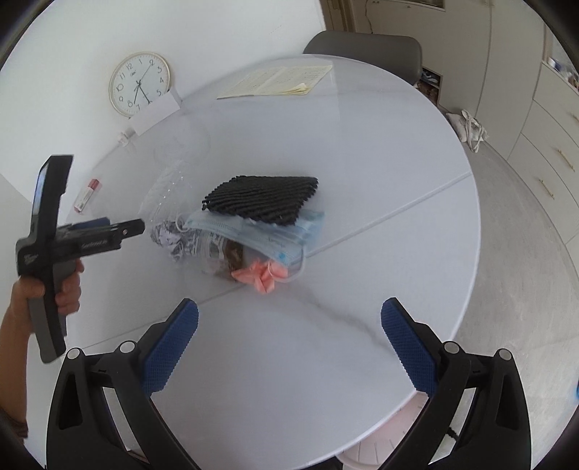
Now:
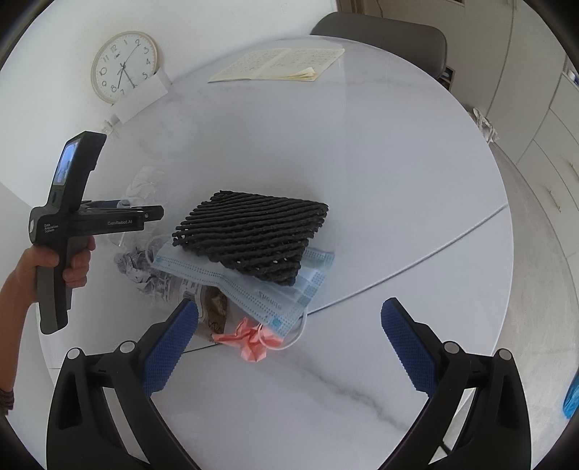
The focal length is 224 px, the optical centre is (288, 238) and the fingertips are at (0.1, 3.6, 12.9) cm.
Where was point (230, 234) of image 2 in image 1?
[246, 197]
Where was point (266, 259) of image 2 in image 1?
[272, 214]
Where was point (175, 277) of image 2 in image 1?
[203, 231]
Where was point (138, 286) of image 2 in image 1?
[168, 248]
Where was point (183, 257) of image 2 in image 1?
[210, 216]
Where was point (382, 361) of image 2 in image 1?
[371, 291]
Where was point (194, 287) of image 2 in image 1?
[218, 239]
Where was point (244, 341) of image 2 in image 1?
[257, 275]
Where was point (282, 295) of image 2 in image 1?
[286, 239]
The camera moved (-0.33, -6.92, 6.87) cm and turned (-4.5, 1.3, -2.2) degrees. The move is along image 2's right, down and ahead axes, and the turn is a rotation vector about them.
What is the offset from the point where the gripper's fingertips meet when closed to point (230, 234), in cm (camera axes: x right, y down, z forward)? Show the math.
In image 1: (246, 197)
Lens distortion: small
Without the rotation = (246, 197) rotated by (4.5, -1.3, 2.2) degrees = (242, 177)
Disparity in y = 177 − 234 = -57 px
Pixels from centre = 177 − 238 = -61 px
Depth = (focal length × move down − pixels from centre × move ahead) ÷ disparity = (224 × (-6.92) − (-61) × 6.87) ÷ (-57) = (-1550.08 − (-419.07)) ÷ (-57) = -1131.01 ÷ (-57) = 19.8 cm
Right of the camera ≈ -5.3 cm
Down from the camera ≈ -0.3 cm
From the fingertips = (right, down, depth) − fingertips = (-5.3, -0.3, 19.8) − (0.1, 3.6, 12.9) = (-5.4, -3.9, 6.9) cm
Between the fingers? no
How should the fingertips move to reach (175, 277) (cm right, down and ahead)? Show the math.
In image 1: (203, 231)
Lens distortion: too large to triangulate
Estimated depth ≈ 19.4 cm
Right of the camera ≈ -11.0 cm
Down from the camera ≈ 3.8 cm
From the fingertips = (right, down, depth) − fingertips = (-11.0, 3.8, 19.4) − (0.1, 3.6, 12.9) = (-11.1, 0.2, 6.5) cm
Between the fingers? no
